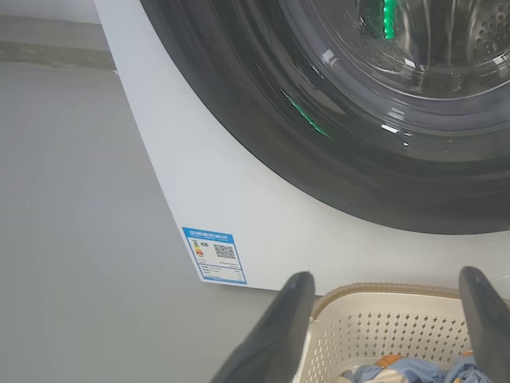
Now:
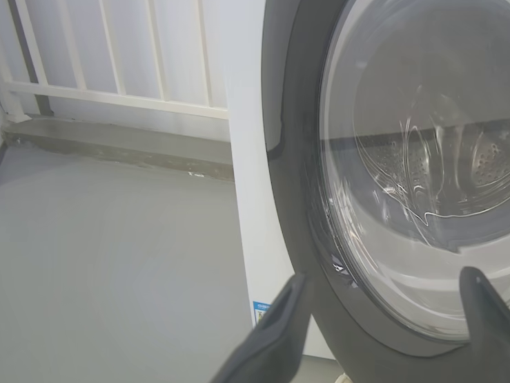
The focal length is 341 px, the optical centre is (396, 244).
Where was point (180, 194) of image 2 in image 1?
[104, 98]
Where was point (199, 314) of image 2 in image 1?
[131, 245]
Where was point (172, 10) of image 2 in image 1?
out of view
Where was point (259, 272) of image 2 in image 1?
[180, 189]
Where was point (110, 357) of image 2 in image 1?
[19, 304]
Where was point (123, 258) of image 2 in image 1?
[33, 180]
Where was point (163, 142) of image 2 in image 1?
[78, 34]
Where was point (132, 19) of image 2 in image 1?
out of view
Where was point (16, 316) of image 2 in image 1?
out of view
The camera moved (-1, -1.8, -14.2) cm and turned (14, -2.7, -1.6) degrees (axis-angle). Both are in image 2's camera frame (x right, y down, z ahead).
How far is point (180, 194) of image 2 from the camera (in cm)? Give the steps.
Same point in image 1: (104, 98)
Lens distortion: too large to triangulate
Estimated depth ≈ 118.0 cm
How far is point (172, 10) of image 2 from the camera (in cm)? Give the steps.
Same point in image 1: out of view, so can't triangulate
Estimated depth ≈ 115.4 cm
